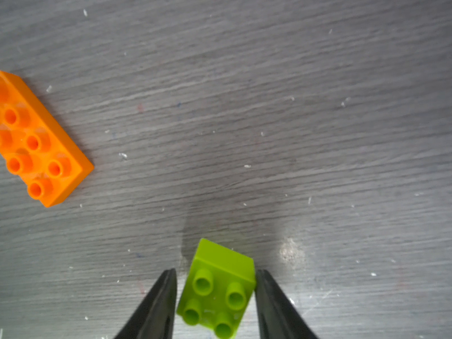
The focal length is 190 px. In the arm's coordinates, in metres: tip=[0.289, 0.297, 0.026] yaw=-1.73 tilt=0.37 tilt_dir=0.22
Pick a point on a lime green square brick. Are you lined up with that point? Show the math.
Lime green square brick: at (219, 293)
Going straight down, the gripper lands at: (222, 278)
Gap right in the picture: about 0.000 m
Gap up in the picture: about 0.000 m
Picture right, in the arm's axes = (cos(yaw), sin(yaw)) = (cos(-1.73), sin(-1.73)) = (-0.159, -0.987)
Picture up, in the arm's axes = (-sin(yaw), cos(yaw)) = (0.987, -0.159)
Move = gap right * picture right + gap up * picture up = 0.000 * (-0.159, -0.987) + 0.000 * (0.987, -0.159) = (0.000, 0.000) m
Goal = tip + move = (0.289, 0.297) + (0.000, 0.000) = (0.289, 0.297) m
Distance to move = sqrt(0.000^2 + 0.000^2) = 0.000 m
Lined up (within 0.02 m)? 0.000 < 0.02, so yes
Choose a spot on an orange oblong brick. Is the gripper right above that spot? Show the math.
Orange oblong brick: at (28, 138)
Going straight down, the gripper lands at: (222, 278)
Gap right in the picture: about -0.097 m
Gap up in the picture: about 0.064 m
Picture right, in the arm's axes = (cos(yaw), sin(yaw)) = (cos(-1.73), sin(-1.73)) = (-0.159, -0.987)
Picture up, in the arm's axes = (-sin(yaw), cos(yaw)) = (0.987, -0.159)
Move = gap right * picture right + gap up * picture up = -0.097 * (-0.159, -0.987) + 0.064 * (0.987, -0.159) = (0.079, 0.086) m
Goal = tip + move = (0.289, 0.297) + (0.079, 0.086) = (0.368, 0.383) m
Distance to move = sqrt(0.079^2 + 0.086^2) = 0.117 m
Lined up (within 0.02 m)? 0.117 >= 0.02, so no
